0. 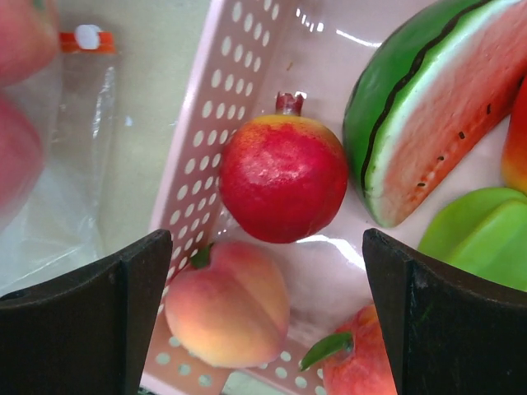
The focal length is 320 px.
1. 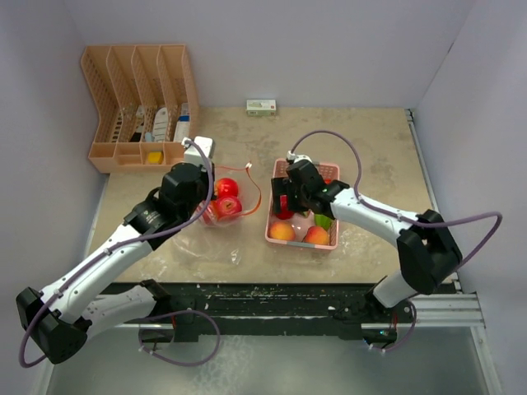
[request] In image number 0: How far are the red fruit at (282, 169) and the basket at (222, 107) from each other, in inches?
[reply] 1.9
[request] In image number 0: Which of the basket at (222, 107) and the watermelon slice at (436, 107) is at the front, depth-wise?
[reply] watermelon slice
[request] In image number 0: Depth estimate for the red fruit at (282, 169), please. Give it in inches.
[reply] 6.1
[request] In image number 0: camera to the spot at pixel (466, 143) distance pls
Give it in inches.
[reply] 6.9
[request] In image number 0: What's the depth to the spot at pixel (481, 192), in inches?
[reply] 7.1
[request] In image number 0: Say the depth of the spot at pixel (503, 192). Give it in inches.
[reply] 6.7
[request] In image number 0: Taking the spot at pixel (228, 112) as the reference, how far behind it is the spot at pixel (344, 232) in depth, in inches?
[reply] 1.8
